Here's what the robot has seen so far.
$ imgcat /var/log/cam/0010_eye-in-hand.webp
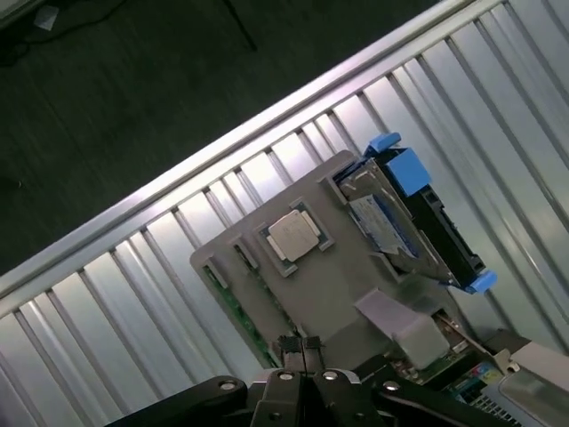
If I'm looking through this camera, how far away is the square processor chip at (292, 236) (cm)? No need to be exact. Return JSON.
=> {"value_cm": 36}
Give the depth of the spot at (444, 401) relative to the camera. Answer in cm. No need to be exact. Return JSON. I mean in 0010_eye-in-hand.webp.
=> {"value_cm": 9}
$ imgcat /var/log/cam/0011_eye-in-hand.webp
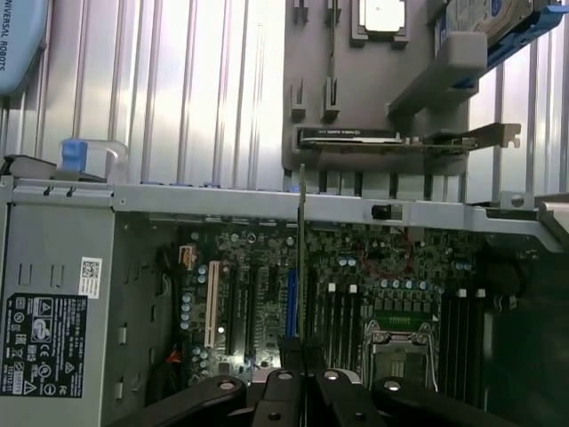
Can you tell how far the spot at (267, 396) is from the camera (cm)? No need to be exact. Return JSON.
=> {"value_cm": 9}
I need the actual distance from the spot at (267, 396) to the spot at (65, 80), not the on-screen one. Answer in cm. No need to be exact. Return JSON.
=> {"value_cm": 43}
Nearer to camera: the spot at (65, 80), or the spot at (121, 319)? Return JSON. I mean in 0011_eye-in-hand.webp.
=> {"value": "spot at (121, 319)"}
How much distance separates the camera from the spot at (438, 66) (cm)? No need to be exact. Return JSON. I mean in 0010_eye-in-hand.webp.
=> {"value_cm": 39}
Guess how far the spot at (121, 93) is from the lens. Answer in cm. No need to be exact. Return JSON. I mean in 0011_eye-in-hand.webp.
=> {"value_cm": 39}
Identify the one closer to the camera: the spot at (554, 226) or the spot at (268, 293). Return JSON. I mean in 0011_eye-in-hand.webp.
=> {"value": "spot at (554, 226)"}
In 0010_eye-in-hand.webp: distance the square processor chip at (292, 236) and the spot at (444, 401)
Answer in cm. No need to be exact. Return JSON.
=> {"value_cm": 27}
